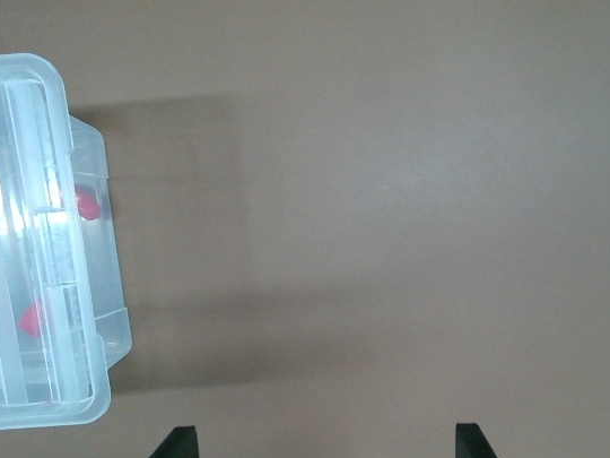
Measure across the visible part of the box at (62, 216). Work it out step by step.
Actual size ≈ 35.5 cm
Endpoints: (62, 84), (62, 424)
Apparent size = 424 - 84 = 340 px
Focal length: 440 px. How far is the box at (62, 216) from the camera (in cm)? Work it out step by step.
Distance from the camera = focal length × actual size / apparent size = 440 × 35.5 / 340 = 45.9 cm
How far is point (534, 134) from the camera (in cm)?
60.2
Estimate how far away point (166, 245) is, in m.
0.633
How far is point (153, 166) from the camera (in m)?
0.620
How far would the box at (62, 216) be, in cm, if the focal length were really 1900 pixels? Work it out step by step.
Distance from the camera = focal length × actual size / apparent size = 1900 × 35.5 / 340 = 198.4 cm
